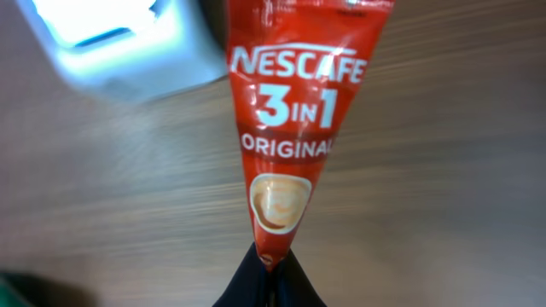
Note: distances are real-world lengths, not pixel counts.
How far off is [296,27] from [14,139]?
1.008 ft

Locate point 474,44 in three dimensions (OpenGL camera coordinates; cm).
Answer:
(12.8, 6.8, -17.2)

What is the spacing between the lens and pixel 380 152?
7.51 inches

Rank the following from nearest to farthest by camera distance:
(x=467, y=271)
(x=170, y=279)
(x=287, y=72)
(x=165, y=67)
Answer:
(x=287, y=72), (x=165, y=67), (x=467, y=271), (x=170, y=279)

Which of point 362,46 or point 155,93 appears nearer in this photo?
point 362,46

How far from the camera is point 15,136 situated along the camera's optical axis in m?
0.250

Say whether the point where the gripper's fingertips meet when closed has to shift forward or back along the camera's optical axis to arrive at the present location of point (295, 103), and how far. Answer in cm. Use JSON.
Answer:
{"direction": "back", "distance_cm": 3.2}

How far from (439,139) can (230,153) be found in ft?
0.478

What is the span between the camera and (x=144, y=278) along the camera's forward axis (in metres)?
0.240

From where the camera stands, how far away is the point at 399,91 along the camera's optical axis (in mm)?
184

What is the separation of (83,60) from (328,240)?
19.9 centimetres

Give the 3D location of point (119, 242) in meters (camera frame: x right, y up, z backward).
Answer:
(-0.132, -0.079, -0.241)

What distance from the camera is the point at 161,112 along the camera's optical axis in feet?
0.719

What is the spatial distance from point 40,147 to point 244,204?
19.4 cm

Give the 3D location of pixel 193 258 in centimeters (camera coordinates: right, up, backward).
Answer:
(-6.4, -8.8, -22.8)

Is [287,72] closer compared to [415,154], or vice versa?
[287,72]

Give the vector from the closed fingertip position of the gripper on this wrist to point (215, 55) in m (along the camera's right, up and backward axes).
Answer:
(-0.034, 0.095, -0.078)

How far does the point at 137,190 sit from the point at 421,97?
0.746 feet

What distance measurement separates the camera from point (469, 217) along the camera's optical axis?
0.184m

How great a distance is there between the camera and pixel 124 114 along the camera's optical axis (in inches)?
8.88

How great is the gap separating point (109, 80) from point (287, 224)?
0.161 metres

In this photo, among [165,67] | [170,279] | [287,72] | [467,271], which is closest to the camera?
[287,72]

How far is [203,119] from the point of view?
0.213 meters

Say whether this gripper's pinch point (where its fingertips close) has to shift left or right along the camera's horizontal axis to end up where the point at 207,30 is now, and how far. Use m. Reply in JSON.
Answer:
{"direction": "left", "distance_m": 0.036}

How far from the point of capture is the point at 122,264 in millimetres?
243

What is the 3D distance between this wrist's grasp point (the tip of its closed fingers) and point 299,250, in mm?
123

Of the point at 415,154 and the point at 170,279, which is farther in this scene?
the point at 170,279
